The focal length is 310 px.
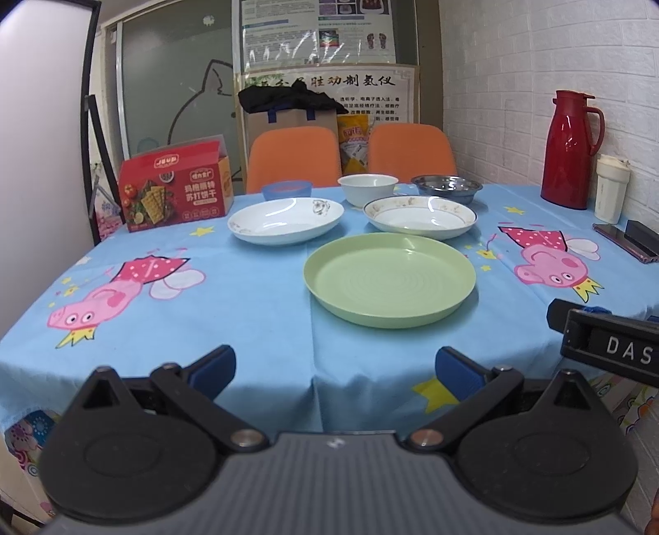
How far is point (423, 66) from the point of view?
1.323 m

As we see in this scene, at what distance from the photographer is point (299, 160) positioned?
108.1 cm

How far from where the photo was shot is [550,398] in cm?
6.5

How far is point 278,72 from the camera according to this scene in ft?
4.322

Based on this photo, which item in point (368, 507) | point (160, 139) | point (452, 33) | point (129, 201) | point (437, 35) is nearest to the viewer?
point (368, 507)

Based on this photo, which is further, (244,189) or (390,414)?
(244,189)

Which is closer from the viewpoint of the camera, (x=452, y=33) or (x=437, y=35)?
(x=452, y=33)

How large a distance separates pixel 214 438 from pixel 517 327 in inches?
10.59

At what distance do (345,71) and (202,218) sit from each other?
125.1cm

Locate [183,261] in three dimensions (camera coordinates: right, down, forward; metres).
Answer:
(-0.224, -0.018, 0.397)

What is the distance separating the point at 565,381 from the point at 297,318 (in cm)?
23.3

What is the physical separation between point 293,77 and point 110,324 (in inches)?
59.65

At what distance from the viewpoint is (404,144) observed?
1124 millimetres

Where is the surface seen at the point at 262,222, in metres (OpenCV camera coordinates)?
(-0.131, -0.088, 0.500)

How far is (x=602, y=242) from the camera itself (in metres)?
0.406

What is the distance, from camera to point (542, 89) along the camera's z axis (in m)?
0.671

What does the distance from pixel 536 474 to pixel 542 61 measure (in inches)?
42.76

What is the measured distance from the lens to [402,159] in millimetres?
1129

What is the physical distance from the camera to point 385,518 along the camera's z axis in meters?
0.038

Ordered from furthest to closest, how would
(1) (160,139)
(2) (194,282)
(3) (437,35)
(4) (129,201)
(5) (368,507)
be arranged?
1. (1) (160,139)
2. (3) (437,35)
3. (4) (129,201)
4. (2) (194,282)
5. (5) (368,507)

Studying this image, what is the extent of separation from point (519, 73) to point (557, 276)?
2.929 feet

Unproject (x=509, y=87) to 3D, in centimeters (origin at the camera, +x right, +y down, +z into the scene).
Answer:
(61.7, -68.0, 83.9)

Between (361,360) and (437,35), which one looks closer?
(361,360)
